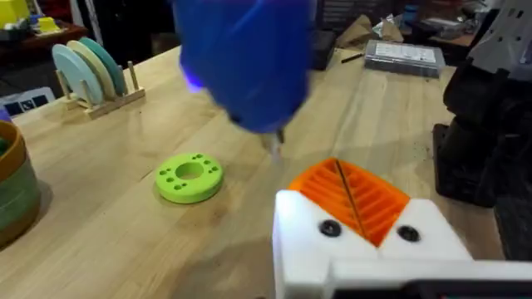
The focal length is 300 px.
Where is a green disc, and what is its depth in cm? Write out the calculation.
Location: (189, 174)
Endpoints: (156, 178), (222, 178)
Apparent size = 222 - 156 = 66 px
Physical size: about 8.5 cm
Depth = focal length * physical size / apparent size = 300 * 8.5 / 66 = 38.6 cm
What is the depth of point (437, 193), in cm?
42.0
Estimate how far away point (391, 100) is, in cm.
65.3
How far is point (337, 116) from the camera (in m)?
0.59
